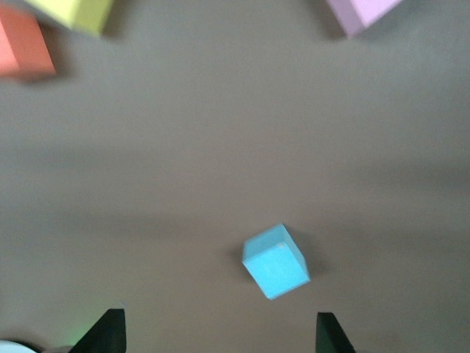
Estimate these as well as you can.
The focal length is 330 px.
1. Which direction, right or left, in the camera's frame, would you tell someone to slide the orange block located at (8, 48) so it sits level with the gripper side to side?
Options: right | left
right
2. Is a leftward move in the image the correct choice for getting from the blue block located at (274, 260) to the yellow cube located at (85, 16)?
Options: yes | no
yes
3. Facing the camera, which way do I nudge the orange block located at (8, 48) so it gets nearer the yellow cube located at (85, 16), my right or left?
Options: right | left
left
